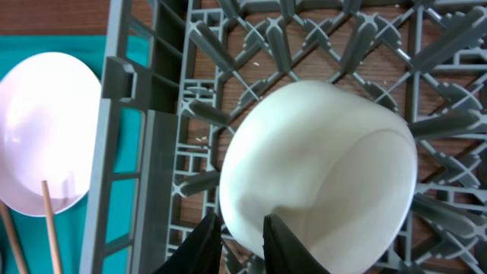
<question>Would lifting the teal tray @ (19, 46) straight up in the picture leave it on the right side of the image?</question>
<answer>no</answer>
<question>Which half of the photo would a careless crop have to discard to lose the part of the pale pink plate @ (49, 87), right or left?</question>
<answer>left</answer>
